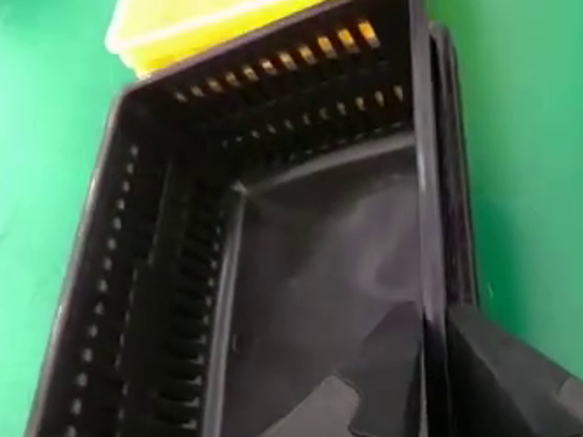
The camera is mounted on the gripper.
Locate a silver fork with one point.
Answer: silver fork not visible
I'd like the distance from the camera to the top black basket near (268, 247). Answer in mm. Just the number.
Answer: 207
